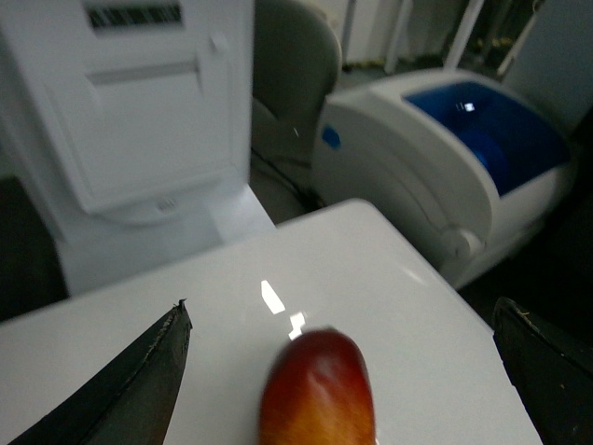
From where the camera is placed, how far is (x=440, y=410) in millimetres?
243

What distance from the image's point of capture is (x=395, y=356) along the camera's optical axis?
0.272m

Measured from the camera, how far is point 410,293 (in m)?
0.314

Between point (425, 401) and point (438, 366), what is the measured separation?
30 mm

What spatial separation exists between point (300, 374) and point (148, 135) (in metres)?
0.185

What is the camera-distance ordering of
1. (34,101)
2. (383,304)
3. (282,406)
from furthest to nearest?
(383,304) → (34,101) → (282,406)

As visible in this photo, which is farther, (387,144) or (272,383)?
(387,144)

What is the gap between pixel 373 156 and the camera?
37.2cm

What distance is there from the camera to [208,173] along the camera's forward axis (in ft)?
1.042

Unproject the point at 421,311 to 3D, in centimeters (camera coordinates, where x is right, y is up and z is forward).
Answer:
(10.3, -7.3, 30.3)

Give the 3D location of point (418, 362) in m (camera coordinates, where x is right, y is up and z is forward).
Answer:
(0.089, -0.103, 0.270)

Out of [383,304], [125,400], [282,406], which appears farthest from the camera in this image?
[383,304]

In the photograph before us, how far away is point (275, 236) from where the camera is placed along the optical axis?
1.069 ft

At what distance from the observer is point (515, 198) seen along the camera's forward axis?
0.329 meters

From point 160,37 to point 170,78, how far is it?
0.025 m

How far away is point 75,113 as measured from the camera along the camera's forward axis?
0.229 m

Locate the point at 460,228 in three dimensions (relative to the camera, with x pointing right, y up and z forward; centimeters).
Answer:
(14.4, -0.5, 32.6)

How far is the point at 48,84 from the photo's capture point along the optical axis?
213 millimetres

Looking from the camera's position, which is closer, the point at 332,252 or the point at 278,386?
the point at 278,386

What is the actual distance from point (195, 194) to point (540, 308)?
0.314 meters

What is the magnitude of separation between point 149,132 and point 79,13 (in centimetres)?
7.5

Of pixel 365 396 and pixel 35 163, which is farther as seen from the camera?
pixel 35 163

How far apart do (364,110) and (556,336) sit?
33.6 cm
